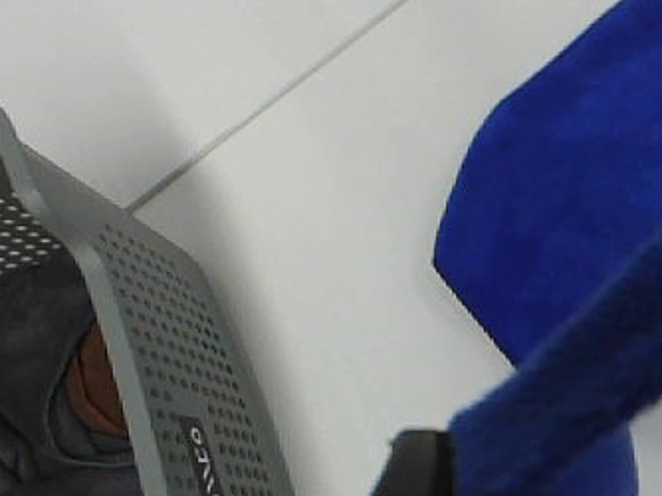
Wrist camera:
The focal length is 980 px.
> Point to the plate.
This photo doesn't show any plate.
